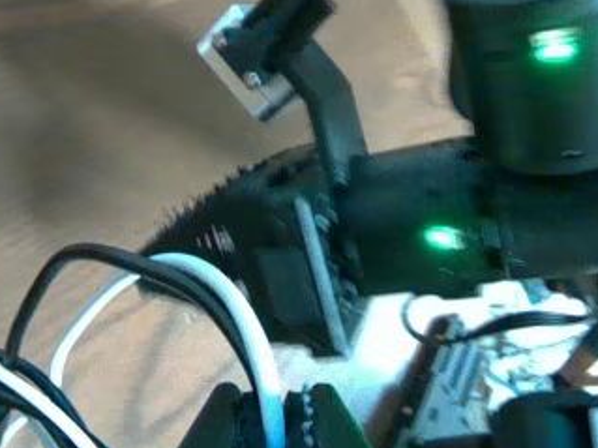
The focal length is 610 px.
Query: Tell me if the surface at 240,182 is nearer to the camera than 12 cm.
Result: No
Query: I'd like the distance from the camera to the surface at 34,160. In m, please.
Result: Approx. 0.343 m
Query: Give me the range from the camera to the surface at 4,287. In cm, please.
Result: Approx. 30.6 cm
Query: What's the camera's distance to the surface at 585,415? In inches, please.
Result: Approx. 15.3 in
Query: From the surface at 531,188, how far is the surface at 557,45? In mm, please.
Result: Approx. 60 mm
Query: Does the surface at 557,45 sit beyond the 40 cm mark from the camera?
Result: No
